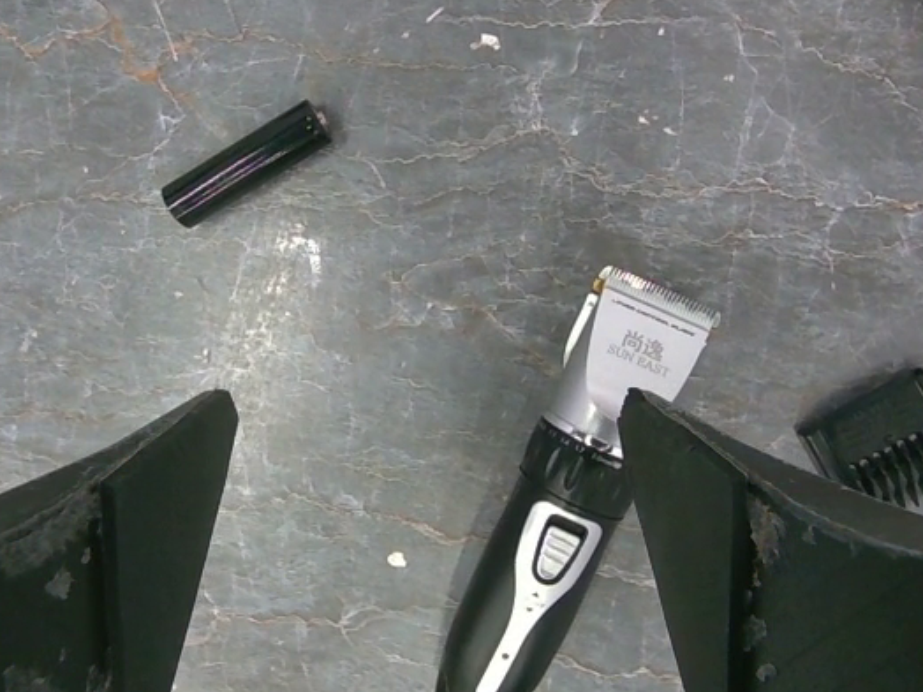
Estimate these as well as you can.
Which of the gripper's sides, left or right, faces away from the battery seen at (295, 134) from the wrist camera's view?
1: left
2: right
2: right

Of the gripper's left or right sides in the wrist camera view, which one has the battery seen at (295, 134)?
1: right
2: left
2: left

